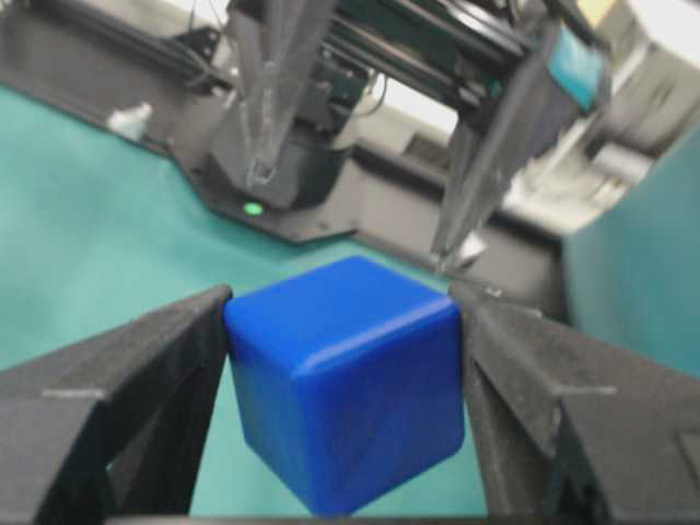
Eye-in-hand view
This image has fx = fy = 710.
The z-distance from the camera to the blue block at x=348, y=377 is 13.4 cm.
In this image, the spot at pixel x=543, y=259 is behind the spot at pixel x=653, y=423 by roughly 71.9 cm.
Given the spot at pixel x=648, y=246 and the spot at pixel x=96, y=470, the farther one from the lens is the spot at pixel x=648, y=246.
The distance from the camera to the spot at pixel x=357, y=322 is 14.2 cm.
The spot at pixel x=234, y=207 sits 61.5 cm from the camera.
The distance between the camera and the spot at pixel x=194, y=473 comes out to 13.1 cm.
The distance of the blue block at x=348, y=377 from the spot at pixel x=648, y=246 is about 59.6 cm.
